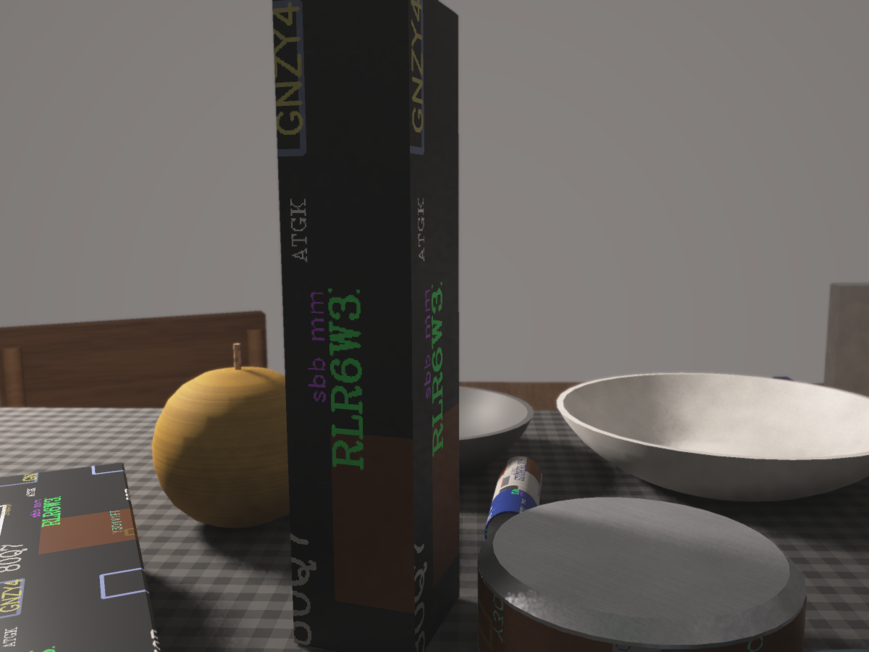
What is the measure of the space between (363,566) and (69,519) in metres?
0.086

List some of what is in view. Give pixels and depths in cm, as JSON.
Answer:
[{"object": "can", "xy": [635, 582], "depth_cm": 20.4}]

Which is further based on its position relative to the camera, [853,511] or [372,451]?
[853,511]

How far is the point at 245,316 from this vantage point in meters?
1.435

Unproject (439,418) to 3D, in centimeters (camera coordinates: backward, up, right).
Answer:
(-24.1, -2.7, 0.1)

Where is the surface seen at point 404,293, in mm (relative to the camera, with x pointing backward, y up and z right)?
(-215, 8, -8)

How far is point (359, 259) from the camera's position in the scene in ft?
0.713

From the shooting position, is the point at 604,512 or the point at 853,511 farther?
the point at 853,511

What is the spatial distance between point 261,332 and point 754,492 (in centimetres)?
119.6

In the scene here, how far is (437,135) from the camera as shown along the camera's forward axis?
0.751 feet

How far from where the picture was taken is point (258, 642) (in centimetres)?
24.3

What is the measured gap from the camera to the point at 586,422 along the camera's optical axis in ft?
1.345

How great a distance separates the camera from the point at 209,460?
29.9cm

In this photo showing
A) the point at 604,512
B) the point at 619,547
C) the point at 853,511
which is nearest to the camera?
the point at 619,547

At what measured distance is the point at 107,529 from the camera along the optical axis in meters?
0.231

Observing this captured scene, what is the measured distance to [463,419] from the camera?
0.438m

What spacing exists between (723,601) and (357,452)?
99 millimetres

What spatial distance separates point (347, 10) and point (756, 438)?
317mm
